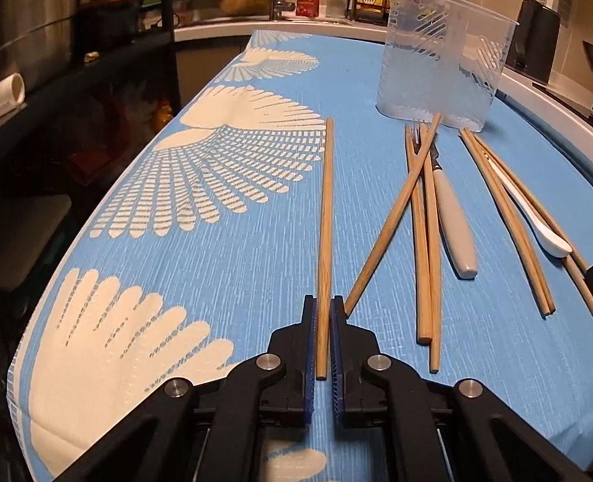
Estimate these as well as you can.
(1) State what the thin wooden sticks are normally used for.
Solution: Picking up and eating food
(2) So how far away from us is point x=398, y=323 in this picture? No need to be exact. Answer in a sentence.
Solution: The estimated depth of point x=398, y=323 from the camera is 123 mm.
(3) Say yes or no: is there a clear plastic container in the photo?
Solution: Yes, there is.
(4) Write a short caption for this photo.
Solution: Robot gripper over chopsticks on a blue-covered surface
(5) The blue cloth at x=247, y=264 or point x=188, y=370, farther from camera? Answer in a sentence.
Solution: Between the blue cloth at x=247, y=264 and point x=188, y=370, the one lying at greater depth is the blue cloth at x=247, y=264.
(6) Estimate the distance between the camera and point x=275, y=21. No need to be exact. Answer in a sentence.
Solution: Point x=275, y=21 has a depth from the camera of 731 mm.
